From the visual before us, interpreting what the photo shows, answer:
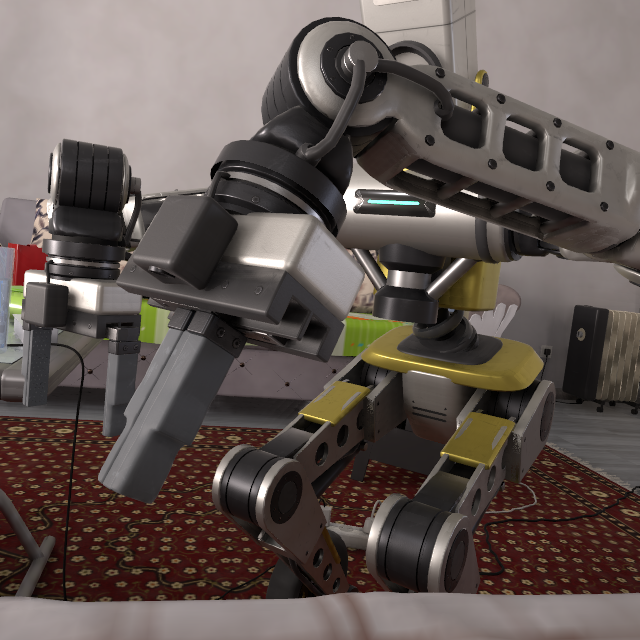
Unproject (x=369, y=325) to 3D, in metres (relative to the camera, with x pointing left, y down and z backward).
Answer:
(-0.215, 0.024, -2.607)

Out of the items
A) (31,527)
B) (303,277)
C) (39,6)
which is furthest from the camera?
(39,6)

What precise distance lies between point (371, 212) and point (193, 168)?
264.4 centimetres

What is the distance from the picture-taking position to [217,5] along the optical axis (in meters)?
3.175

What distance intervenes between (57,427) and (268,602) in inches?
79.10

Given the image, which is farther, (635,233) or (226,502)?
(226,502)

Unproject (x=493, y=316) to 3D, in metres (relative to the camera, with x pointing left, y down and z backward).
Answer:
(-0.784, -0.016, -2.714)

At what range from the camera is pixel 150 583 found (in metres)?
1.239

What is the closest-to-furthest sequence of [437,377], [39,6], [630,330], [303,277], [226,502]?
[303,277] < [226,502] < [437,377] < [39,6] < [630,330]

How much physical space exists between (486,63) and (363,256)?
3.129m

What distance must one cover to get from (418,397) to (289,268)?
79.7 cm

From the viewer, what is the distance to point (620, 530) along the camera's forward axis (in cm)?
179.4

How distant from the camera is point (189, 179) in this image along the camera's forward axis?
3.246m

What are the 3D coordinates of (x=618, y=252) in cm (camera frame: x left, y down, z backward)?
(-18.3, -4.1, -36.9)

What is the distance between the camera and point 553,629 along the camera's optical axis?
401mm

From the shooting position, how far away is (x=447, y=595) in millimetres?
434

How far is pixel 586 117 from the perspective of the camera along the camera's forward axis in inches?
145.32

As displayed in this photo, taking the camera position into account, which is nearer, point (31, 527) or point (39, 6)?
point (31, 527)

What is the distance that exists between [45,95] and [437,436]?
290.4 centimetres

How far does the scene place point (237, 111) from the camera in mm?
3257

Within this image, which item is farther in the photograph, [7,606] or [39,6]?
[39,6]

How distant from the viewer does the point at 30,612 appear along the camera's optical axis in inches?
13.97

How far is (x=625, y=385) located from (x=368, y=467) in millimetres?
2211
